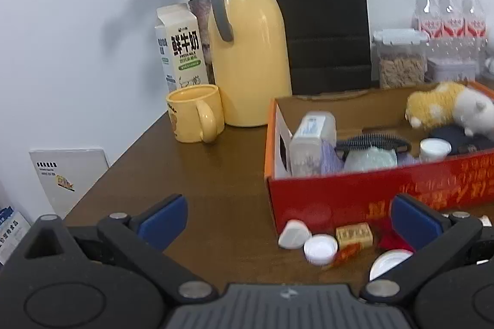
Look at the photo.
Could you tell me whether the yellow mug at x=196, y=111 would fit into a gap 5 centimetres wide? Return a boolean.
False
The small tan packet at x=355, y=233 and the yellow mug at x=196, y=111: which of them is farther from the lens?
The yellow mug.
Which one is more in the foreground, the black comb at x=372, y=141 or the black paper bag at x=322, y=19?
The black comb.
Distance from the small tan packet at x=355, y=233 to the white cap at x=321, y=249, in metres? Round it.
About 0.04 metres.
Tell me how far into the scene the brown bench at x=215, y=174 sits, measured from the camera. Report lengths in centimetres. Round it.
About 42 centimetres.
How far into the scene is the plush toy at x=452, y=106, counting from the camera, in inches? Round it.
About 16 inches.
